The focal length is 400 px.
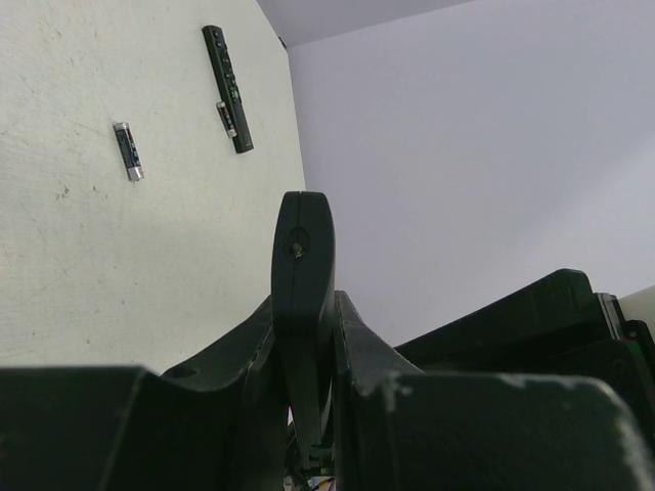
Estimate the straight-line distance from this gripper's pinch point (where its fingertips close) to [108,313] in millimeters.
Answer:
182

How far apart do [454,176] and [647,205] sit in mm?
356

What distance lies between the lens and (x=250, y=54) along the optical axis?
0.633 meters

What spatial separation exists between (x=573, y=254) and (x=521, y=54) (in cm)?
41.5

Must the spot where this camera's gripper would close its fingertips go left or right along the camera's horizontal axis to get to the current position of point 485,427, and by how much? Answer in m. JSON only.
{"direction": "right", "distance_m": 0.017}

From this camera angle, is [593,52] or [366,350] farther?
[593,52]

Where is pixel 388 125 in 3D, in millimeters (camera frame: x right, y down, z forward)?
(135, -268, 862)

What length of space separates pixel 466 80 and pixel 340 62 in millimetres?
275

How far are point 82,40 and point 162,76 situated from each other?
0.097 m

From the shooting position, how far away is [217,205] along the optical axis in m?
0.446

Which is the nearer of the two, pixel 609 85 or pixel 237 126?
pixel 237 126

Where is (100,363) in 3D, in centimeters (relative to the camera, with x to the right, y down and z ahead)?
(-14.2, 7.2, 25.2)

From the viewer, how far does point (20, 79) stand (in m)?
0.226

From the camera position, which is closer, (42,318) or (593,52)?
(42,318)

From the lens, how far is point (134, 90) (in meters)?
0.328

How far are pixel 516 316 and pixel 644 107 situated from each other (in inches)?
33.58

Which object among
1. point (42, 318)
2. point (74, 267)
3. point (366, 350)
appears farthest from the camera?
point (74, 267)

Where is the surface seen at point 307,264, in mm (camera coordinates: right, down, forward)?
(-4, 3, 85)

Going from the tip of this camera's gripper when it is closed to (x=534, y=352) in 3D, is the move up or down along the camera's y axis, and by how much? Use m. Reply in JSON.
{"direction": "down", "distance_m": 0.024}

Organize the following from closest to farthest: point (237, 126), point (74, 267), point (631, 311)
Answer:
1. point (631, 311)
2. point (74, 267)
3. point (237, 126)

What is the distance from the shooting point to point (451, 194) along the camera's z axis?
0.826m

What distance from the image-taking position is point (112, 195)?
0.932 feet

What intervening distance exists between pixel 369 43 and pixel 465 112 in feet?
0.855

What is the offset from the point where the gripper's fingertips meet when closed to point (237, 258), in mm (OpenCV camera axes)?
(-99, -7, 328)

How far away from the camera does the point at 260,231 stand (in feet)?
1.848

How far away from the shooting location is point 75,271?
0.243 m

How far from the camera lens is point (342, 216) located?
87.2cm
